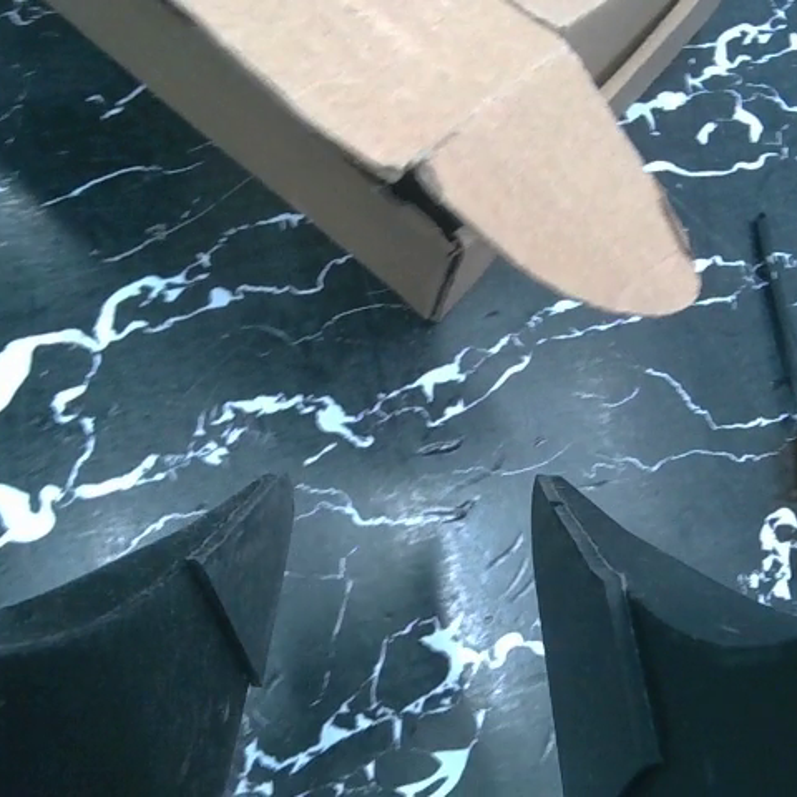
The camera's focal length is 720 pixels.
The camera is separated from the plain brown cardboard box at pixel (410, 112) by 111 mm.
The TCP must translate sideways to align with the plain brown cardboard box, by 3 mm to the right.
